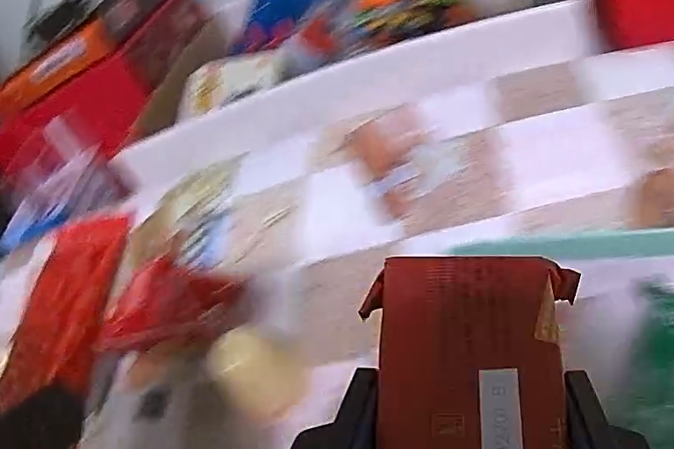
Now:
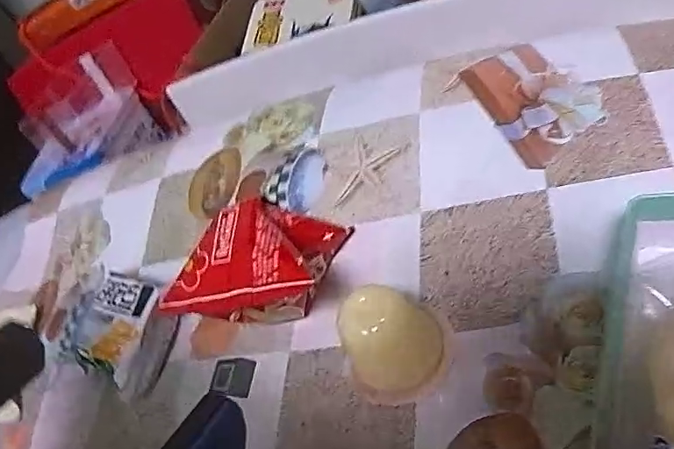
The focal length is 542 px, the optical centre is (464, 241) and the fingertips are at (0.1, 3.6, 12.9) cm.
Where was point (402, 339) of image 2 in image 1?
[258, 372]
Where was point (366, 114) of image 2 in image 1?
[269, 177]
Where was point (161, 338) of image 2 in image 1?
[104, 373]
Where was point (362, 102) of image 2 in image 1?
[268, 165]
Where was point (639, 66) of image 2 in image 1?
[504, 116]
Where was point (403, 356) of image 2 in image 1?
[262, 389]
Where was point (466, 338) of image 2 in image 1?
[321, 371]
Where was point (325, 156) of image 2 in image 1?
[233, 216]
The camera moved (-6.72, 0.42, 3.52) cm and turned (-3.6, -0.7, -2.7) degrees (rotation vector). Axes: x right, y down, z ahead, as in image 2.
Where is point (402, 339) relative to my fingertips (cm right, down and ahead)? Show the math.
Match in image 1: (258, 372)
Lens distortion: too large to triangulate
Estimated depth ≈ 19.0 cm
Right of the camera = (x − centre x) × depth / focal length = (402 − 464) × 19.0 / 542 = -2.2 cm
Down from the camera = (y − centre y) × depth / focal length = (339 − 241) × 19.0 / 542 = 3.4 cm
From the fingertips = (right, down, depth) − fingertips = (-2.2, 3.4, 19.0) − (0.1, 3.6, 12.9) = (-2.3, -0.2, 6.1) cm
Would closing now pinch that exact spot? no
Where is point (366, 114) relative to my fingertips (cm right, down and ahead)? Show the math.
Match in image 1: (269, 177)
Lens distortion: too large to triangulate
Estimated depth ≈ 30.4 cm
Right of the camera ≈ -5.7 cm
Down from the camera ≈ -7.4 cm
From the fingertips = (right, down, depth) − fingertips = (-5.7, -7.4, 30.4) − (0.1, 3.6, 12.9) = (-5.8, -11.0, 17.5) cm
Would closing now pinch that exact spot? no
